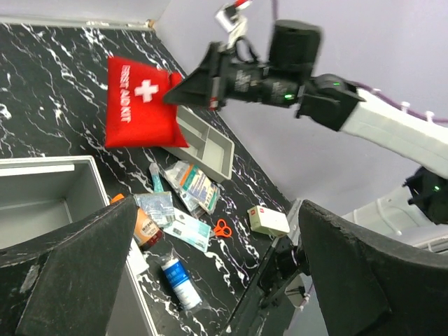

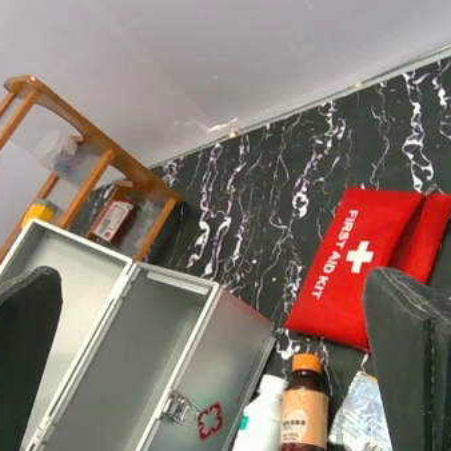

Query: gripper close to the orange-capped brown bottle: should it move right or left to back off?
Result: Left
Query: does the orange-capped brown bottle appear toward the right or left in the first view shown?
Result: Left
